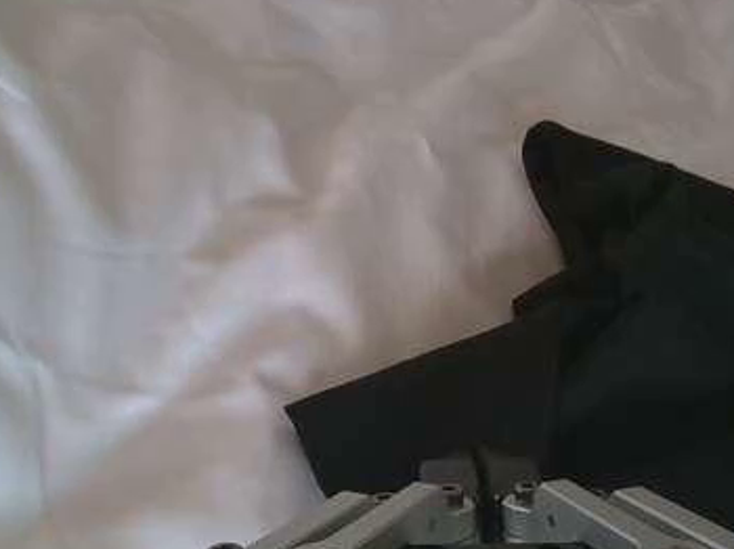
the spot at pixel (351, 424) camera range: 26.0 centimetres
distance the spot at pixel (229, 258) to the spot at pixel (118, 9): 15.9 centimetres
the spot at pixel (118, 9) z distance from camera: 39.6 centimetres
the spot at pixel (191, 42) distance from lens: 40.0 centimetres
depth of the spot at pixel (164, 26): 40.1 centimetres
